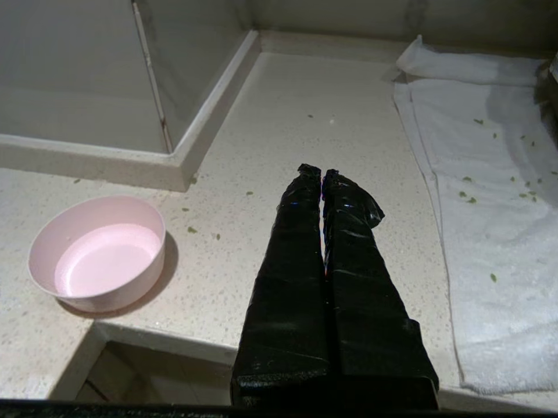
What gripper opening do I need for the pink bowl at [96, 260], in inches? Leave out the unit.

4.7

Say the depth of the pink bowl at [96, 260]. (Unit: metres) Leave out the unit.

0.378

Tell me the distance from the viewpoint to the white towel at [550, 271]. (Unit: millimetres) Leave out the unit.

368

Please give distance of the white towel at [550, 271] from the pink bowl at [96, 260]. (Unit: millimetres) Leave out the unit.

451

